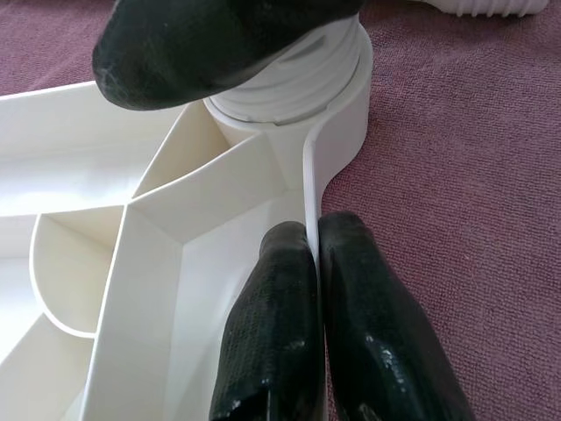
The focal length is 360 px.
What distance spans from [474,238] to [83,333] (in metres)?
0.13

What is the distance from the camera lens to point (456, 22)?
15.2 centimetres

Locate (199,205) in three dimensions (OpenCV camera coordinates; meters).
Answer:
(-0.030, -0.001, 0.130)

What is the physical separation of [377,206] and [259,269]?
0.06 meters

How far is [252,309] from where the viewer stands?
2.41 inches

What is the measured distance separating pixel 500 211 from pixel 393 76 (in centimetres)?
6.9

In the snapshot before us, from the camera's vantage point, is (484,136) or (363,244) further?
(484,136)

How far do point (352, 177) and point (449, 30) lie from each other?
0.274 feet

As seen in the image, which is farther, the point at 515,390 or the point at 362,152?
the point at 362,152

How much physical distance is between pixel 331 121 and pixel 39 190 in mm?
160

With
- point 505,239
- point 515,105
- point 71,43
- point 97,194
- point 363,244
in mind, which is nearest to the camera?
point 363,244

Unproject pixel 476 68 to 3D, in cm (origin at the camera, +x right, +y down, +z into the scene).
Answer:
(7.6, -5.6, 13.9)

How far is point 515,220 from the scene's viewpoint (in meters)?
0.11

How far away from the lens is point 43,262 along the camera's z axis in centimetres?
12.4

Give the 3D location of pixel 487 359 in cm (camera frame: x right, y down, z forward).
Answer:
(5.5, 4.0, 9.4)

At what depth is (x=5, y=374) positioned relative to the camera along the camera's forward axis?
0.382 ft

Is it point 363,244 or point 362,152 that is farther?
point 362,152

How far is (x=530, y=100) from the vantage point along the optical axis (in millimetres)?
127

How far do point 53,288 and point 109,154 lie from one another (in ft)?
0.28

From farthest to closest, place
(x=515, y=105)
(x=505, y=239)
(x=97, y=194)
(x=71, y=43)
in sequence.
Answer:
(x=71, y=43), (x=97, y=194), (x=515, y=105), (x=505, y=239)

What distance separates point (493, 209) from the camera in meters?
0.11

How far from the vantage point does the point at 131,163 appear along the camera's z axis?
0.18 meters

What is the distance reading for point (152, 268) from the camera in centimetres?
12.7
